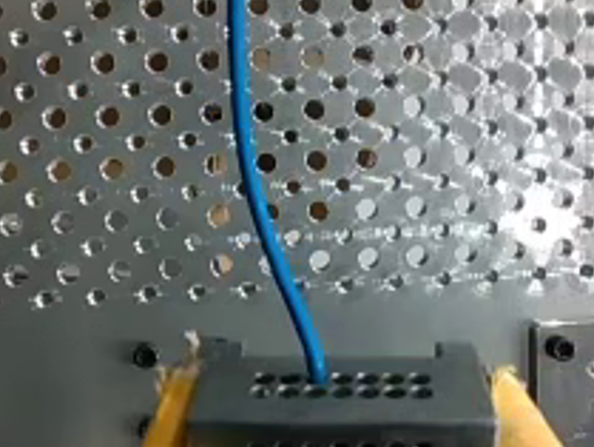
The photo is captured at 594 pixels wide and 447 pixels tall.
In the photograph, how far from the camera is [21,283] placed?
34.1 centimetres

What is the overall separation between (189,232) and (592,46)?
0.580 feet

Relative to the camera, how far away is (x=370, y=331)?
349 mm

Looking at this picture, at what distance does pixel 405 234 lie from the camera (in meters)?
0.346

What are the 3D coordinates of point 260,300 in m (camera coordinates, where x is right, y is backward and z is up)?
(-0.015, -0.346, -0.031)

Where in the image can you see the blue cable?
(254, 186)

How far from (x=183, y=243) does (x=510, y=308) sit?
0.137 m

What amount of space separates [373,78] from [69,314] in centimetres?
15.3

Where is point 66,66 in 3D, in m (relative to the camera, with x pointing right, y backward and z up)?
(-0.088, -0.336, 0.059)

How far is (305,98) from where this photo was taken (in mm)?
341

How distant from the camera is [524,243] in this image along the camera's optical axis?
0.348 meters

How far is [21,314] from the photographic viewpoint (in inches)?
13.47

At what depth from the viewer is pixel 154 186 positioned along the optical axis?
341 millimetres

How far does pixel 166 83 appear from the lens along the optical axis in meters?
0.338

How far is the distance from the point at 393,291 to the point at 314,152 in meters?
0.065
